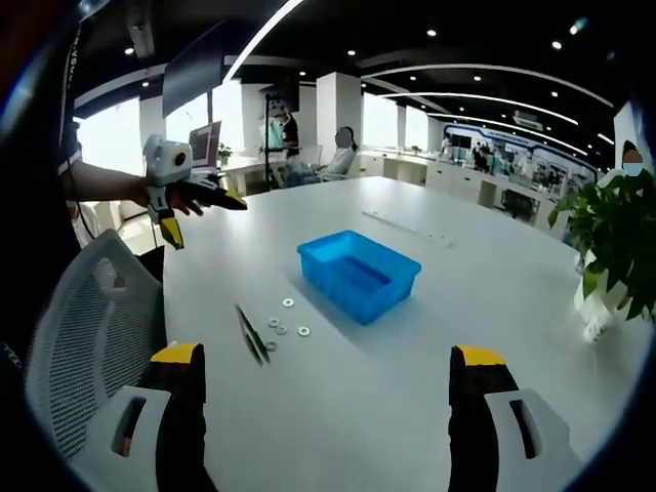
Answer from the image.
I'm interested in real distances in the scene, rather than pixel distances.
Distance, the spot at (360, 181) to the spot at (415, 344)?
99.8cm or so.
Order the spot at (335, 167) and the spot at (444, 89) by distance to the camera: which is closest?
The spot at (335, 167) is in front.
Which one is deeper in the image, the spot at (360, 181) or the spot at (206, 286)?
the spot at (360, 181)
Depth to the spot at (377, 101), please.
About 418.5cm.
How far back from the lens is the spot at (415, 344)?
Its depth is about 23.8cm.
